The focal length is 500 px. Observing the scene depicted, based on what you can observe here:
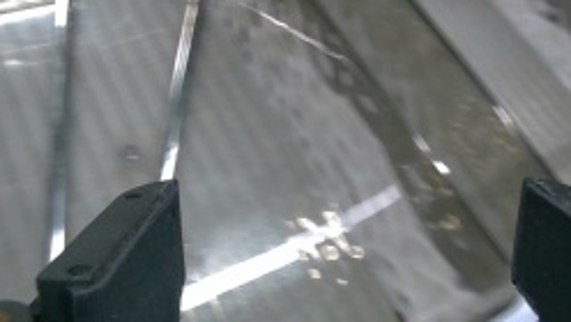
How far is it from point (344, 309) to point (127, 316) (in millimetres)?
148

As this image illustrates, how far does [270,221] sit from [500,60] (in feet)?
0.63

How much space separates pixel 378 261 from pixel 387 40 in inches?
3.92

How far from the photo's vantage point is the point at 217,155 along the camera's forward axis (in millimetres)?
235

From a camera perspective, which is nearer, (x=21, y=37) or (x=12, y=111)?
(x=12, y=111)

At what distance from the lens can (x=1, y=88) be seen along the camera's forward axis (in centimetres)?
23.1

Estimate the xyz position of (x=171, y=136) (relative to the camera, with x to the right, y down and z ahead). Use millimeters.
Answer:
(-52, -11, 235)

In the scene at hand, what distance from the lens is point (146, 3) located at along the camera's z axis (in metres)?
0.28

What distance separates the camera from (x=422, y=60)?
209mm

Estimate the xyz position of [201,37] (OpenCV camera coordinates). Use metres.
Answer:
(-0.044, -0.065, 0.269)

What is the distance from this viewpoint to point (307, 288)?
20.9 cm

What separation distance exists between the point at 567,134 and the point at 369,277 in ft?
0.55

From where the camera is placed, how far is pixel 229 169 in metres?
0.23

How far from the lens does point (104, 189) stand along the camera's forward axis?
0.706 feet

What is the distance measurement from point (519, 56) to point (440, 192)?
0.598ft

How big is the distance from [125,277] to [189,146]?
16.5 centimetres

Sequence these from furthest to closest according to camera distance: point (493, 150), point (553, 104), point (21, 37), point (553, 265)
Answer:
point (553, 104) > point (21, 37) > point (493, 150) > point (553, 265)

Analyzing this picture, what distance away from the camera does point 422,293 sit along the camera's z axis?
0.712 feet

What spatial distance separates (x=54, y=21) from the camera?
0.843 ft

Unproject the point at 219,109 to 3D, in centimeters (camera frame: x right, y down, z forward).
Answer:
(-3.2, -2.5, 24.8)

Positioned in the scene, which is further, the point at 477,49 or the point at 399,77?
the point at 477,49

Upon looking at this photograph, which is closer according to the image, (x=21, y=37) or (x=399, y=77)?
(x=399, y=77)

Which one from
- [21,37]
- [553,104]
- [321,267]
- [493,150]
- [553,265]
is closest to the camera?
[553,265]
